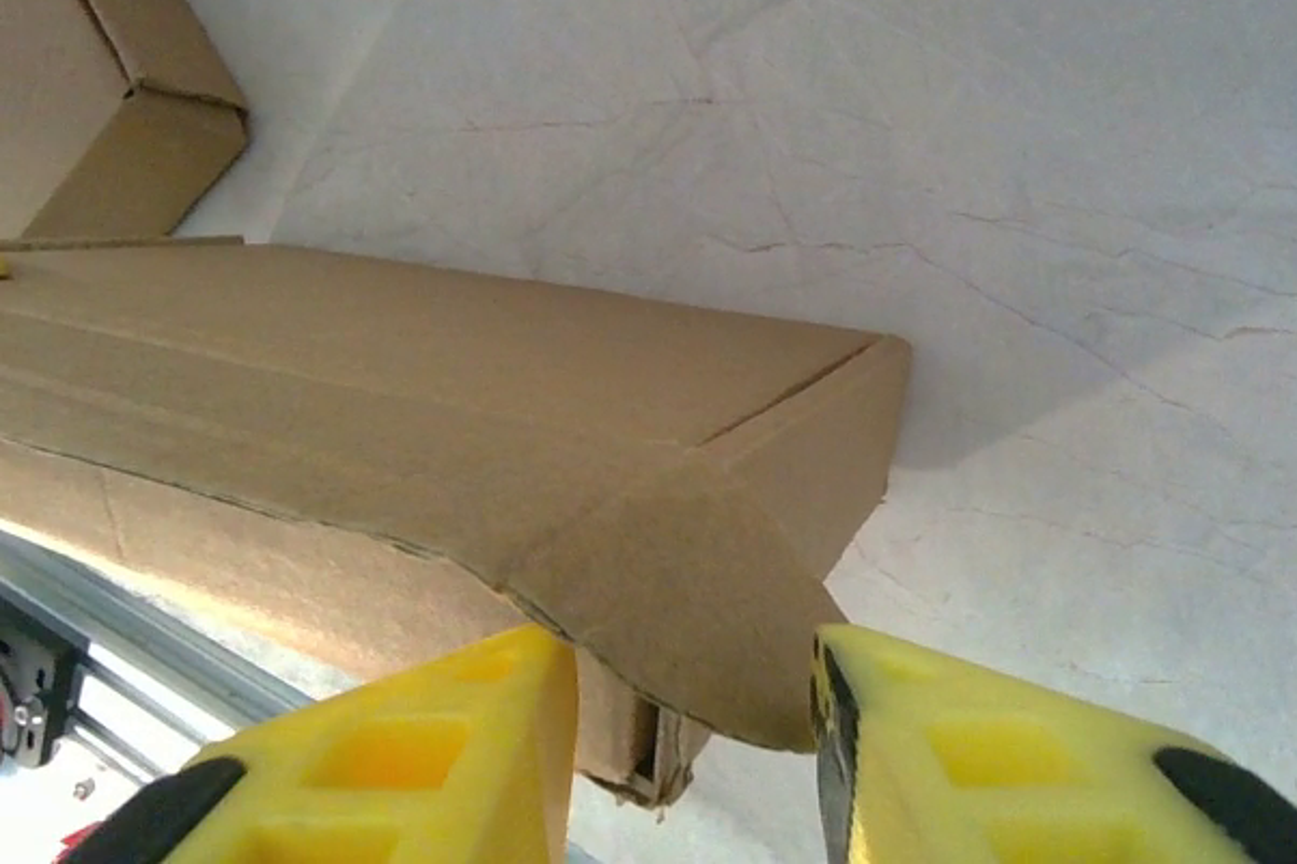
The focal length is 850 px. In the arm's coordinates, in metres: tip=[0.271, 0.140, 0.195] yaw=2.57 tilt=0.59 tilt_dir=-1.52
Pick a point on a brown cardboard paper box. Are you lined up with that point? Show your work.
Brown cardboard paper box: pixel (380, 460)
Going straight down, the gripper lands at: (739, 624)
Error right in the image ≈ -0.052 m
Error up in the image ≈ 0.019 m
Image right, in the arm's axes = (cos(yaw), sin(yaw)) = (cos(2.57), sin(2.57)) = (-0.841, 0.541)
Image up, in the arm's axes = (-sin(yaw), cos(yaw)) = (-0.541, -0.841)
Move = error right × image right + error up × image up = -0.052 × (-0.841, 0.541) + 0.019 × (-0.541, -0.841) = (0.033, -0.044) m
Target = tip + move = (0.271, 0.140) + (0.033, -0.044) = (0.304, 0.096) m
Length of the move = √(0.033² + (-0.044)²) = 0.055 m
Lined up (within 0.02 m)? 0.055 ≥ 0.02, so no
